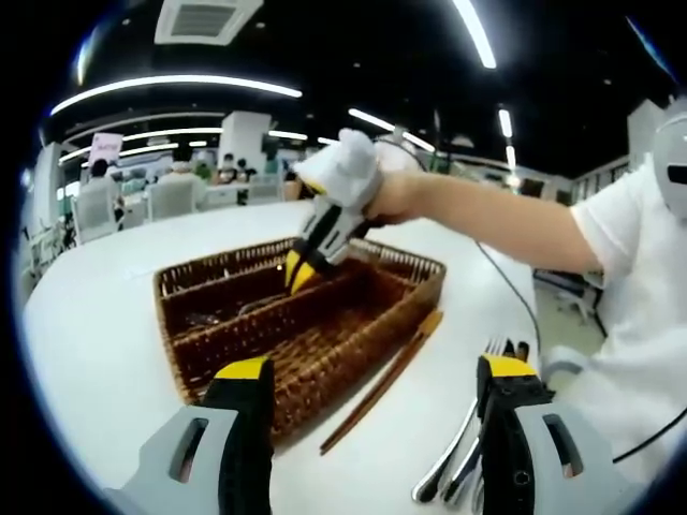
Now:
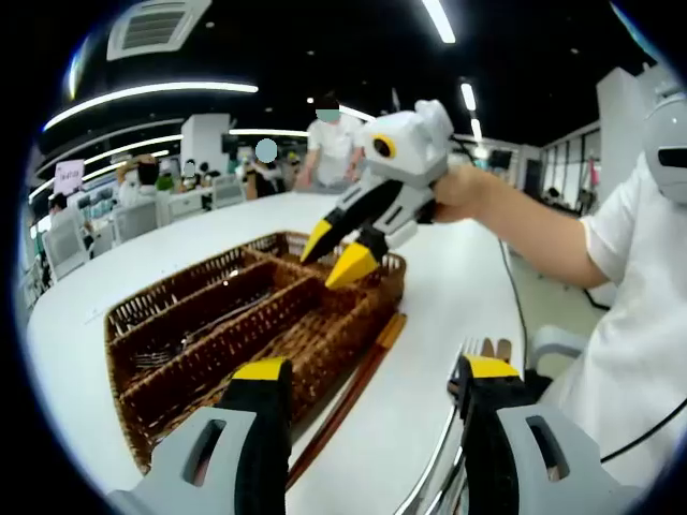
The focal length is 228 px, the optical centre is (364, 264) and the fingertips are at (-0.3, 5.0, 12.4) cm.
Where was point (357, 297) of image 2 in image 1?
[406, 290]
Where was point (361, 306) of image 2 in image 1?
[405, 299]
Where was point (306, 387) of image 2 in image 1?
[346, 367]
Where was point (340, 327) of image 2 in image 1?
[382, 317]
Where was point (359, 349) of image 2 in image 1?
[400, 335]
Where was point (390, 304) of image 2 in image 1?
[429, 301]
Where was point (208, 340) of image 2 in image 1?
[262, 312]
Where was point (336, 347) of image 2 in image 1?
[378, 333]
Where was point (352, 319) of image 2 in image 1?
[394, 310]
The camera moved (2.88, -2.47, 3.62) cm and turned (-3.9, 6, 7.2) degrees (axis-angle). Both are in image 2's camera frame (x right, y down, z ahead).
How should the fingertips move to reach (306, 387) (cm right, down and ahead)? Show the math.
In image 1: (346, 367)
Lens distortion: too large to triangulate
Depth ≈ 14.0 cm
Right of the camera ≈ -4.1 cm
Down from the camera ≈ 8.7 cm
From the fingertips = (right, down, depth) - fingertips = (-4.1, 8.7, 14.0) - (-0.3, 5.0, 12.4) = (-3.8, 3.7, 1.6) cm
Between the fingers? no
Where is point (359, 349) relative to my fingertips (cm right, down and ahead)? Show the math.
In image 1: (400, 335)
Lens distortion: small
Without the rotation = (400, 335) rotated by (3.9, -6, -7.2) degrees = (383, 314)
Shift in y = 314 - 349 = -35 px
Pixels from centre = 314 - 264 = 50 px
Depth = (focal length · move down - pixels from centre · move ahead) / shift = (228 · (-2.47) - 50 · 3.62) / (-35) = (-563.16 - 181) / (-35) = -744.16 / (-35) = 21.3 cm
Right of the camera ≈ -0.6 cm
Down from the camera ≈ 8.4 cm
From the fingertips = (right, down, depth) - fingertips = (-0.6, 8.4, 21.3) - (-0.3, 5.0, 12.4) = (-0.3, 3.4, 8.9) cm
Between the fingers? no
